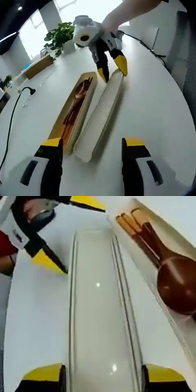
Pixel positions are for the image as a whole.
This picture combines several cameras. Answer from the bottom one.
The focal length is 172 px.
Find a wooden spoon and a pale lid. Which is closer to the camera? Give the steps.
Wooden spoon: at (182, 285), depth ≈ 11.1 cm
Pale lid: at (99, 334), depth ≈ 13.7 cm
Compare the depths: 11.1 < 13.7
Closer: wooden spoon
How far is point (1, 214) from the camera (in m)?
0.19
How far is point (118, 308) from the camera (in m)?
0.15
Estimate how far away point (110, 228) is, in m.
0.24
